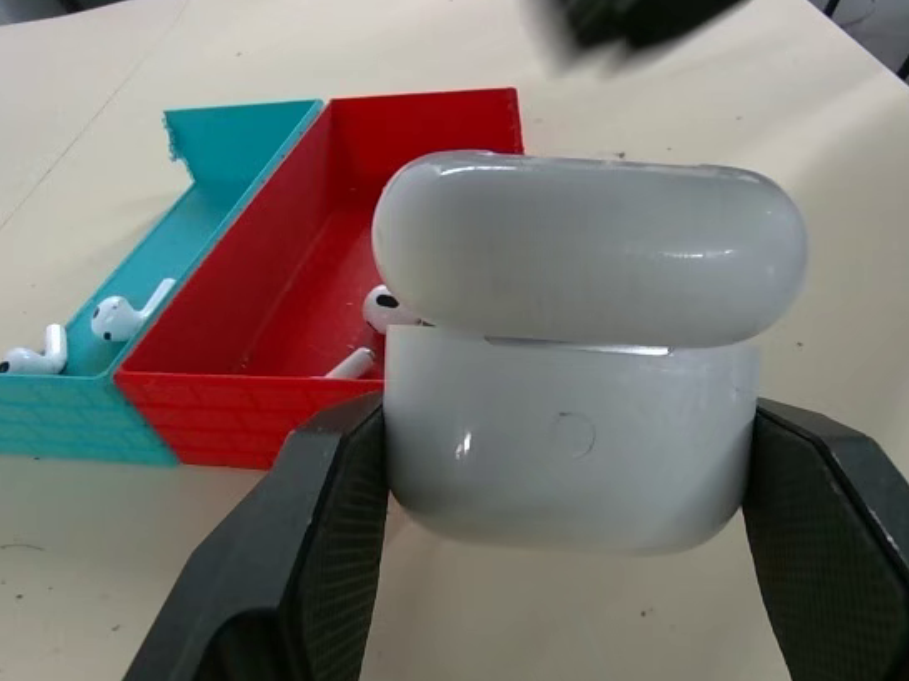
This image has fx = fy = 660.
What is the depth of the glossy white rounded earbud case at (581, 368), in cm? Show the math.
Physical span: about 4.9 cm
Endpoints: (571, 546), (593, 162)
Apparent span = sqrt((593 - 571)^2 + (546 - 162)^2) = 385 px
Distance = focal length * physical span / apparent span = 660 * 4.9 / 385 = 8.4 cm
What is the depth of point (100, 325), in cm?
26.4
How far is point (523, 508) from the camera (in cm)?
8.5
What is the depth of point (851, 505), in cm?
6.7
